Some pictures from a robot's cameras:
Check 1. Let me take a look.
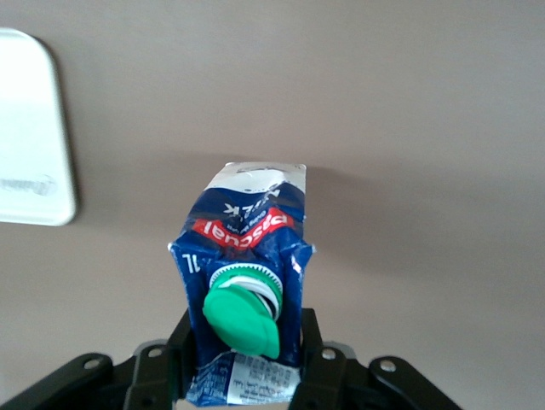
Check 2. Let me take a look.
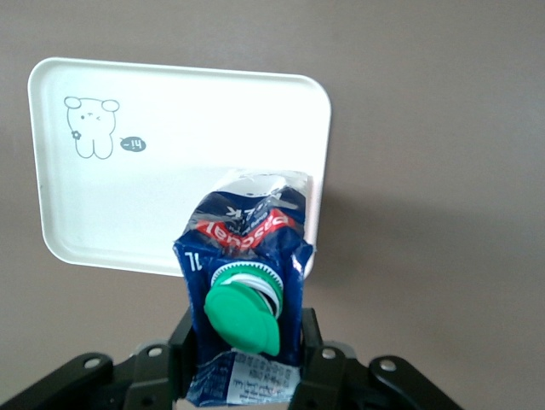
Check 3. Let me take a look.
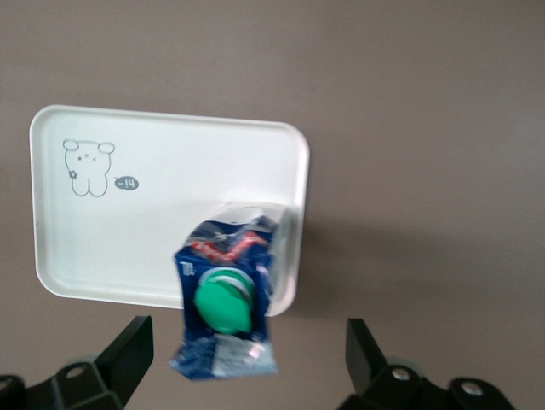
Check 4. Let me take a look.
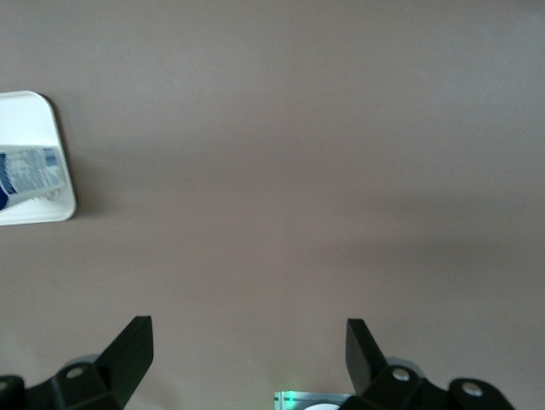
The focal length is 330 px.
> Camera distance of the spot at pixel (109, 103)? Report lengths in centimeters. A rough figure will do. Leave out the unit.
54
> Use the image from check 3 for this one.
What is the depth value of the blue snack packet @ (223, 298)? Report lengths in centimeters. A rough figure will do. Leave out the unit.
20
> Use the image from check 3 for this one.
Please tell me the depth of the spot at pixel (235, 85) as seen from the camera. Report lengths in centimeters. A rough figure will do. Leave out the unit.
35
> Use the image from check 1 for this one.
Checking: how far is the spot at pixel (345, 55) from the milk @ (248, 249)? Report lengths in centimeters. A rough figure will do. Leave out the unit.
27
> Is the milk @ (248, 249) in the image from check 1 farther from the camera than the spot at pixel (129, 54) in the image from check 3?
no
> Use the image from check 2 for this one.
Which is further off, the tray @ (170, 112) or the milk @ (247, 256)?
tray
